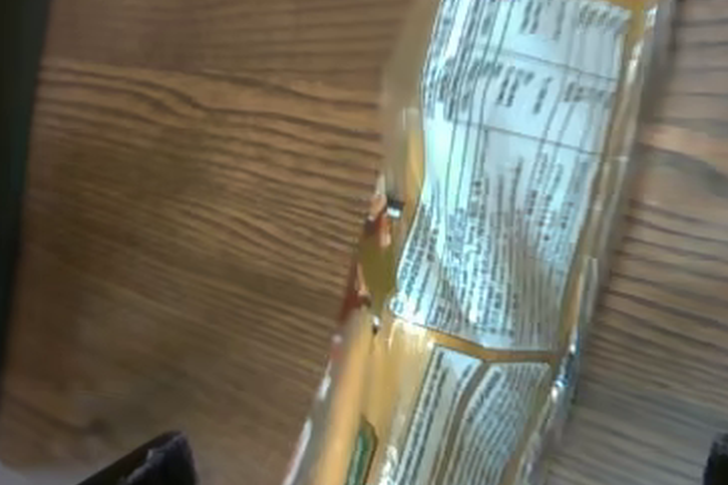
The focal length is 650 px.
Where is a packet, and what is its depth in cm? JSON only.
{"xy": [492, 275], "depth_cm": 15.0}
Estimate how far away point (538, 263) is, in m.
0.156
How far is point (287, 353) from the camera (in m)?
0.243
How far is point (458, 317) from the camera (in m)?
0.147
